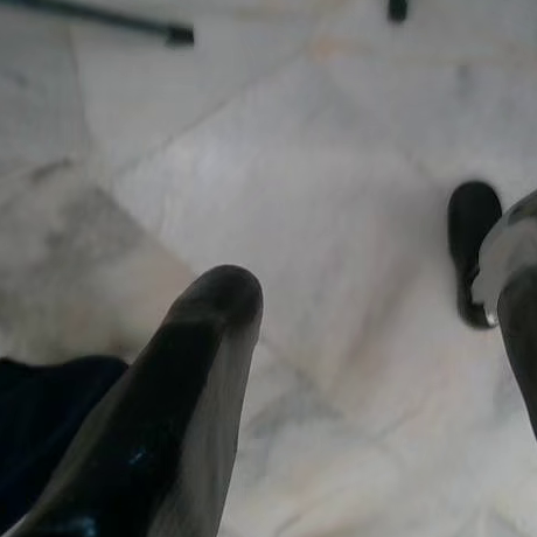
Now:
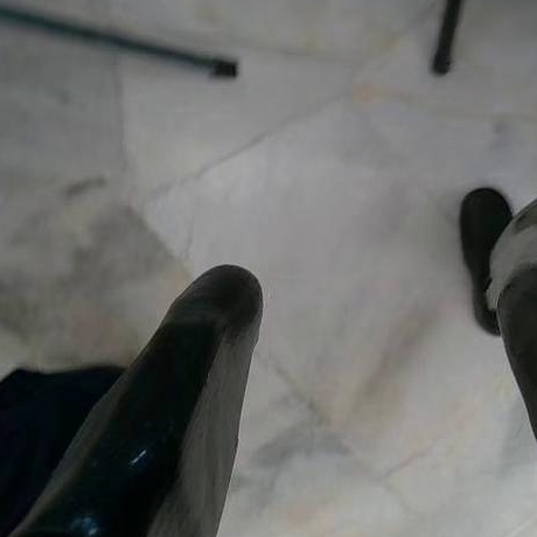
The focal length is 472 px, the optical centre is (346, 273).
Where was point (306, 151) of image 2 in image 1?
[270, 114]
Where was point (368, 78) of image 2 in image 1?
[326, 34]
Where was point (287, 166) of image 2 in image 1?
[252, 131]
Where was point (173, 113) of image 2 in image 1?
[132, 86]
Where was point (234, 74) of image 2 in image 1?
[190, 39]
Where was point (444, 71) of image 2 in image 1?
[402, 18]
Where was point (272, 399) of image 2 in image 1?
[259, 369]
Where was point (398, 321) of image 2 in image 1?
[378, 279]
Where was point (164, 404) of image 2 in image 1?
on the gripper
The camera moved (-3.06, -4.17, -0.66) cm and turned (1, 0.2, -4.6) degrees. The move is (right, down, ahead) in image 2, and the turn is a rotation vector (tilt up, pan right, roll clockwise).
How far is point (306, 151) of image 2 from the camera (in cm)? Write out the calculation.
In image 1: (270, 114)
Lens distortion: small
Corrected for the turn = (270, 114) rotated by (-1, -0.2, 4.6) degrees = (281, 117)
Parallax in y = 117 - 151 = -34 px
Pixels from centre = 117 - 273 = -156 px
Depth = (focal length · move down - pixels from centre · move ahead) / parallax = (472 · (-4.17) - (-156) · (-0.66)) / (-34) = (-1968.24 - 102.96) / (-34) = -2071.2 / (-34) = 60.9 cm
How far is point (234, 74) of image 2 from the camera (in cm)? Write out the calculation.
In image 1: (190, 39)
Lens distortion: small
Corrected for the turn = (190, 39) rotated by (-1, -0.2, 4.6) degrees = (208, 37)
Parallax in y = 37 - 74 = -37 px
Pixels from centre = 37 - 273 = -236 px
Depth = (focal length · move down - pixels from centre · move ahead) / parallax = (472 · (-4.17) - (-236) · (-0.66)) / (-37) = (-1968.24 - 155.76) / (-37) = -2124 / (-37) = 57.4 cm
